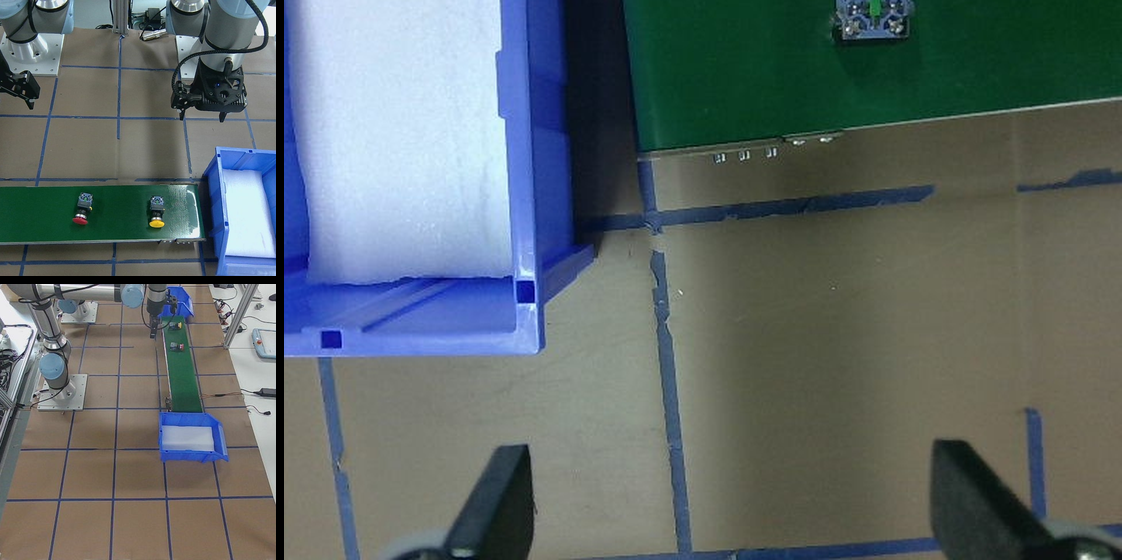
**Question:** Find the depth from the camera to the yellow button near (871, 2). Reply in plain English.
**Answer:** From where the picture was taken, the yellow button near (871, 2) is about 33.4 centimetres away.

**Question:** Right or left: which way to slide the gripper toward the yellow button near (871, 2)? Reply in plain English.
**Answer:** From the hand's current position, the yellow button near (871, 2) is to the right.

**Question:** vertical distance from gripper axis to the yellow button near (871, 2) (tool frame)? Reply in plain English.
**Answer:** Looking through the wrist camera, the vertical separation between the gripper's forward line and the yellow button near (871, 2) is 15.0 centimetres up.

